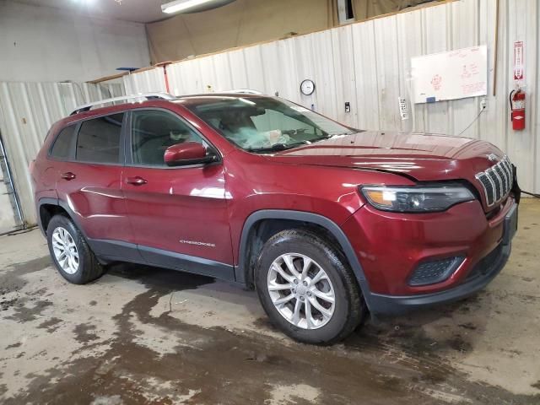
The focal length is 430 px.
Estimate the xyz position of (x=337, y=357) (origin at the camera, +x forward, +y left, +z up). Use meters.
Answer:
(2.46, -0.39, -0.90)

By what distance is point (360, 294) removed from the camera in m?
2.35

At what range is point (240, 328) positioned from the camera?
292 centimetres

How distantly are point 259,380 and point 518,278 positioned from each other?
2.14 m

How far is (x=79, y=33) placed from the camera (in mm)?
8844

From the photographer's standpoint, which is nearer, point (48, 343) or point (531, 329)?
point (531, 329)

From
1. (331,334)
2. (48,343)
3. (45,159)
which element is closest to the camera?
(331,334)

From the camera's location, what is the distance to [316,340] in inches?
100

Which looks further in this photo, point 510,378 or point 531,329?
point 531,329

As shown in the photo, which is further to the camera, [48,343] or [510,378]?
[48,343]

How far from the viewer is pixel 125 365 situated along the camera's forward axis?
2.62 metres

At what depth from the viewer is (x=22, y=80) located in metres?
7.75

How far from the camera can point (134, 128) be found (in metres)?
3.30

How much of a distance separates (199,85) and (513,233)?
20.0 feet

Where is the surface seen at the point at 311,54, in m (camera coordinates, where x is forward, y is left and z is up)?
(6.29, -0.62, 2.19)

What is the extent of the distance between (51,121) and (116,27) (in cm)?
308

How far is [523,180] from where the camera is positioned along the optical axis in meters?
5.36

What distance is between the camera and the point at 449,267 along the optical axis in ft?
7.09

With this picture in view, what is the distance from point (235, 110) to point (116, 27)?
7933 millimetres

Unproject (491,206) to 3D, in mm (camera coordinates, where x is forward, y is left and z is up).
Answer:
(2283, -1189, -20)

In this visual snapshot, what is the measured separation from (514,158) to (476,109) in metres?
0.77

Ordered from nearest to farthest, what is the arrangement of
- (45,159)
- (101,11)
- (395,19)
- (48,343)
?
(48,343) → (45,159) → (395,19) → (101,11)

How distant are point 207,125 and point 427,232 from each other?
1591 millimetres
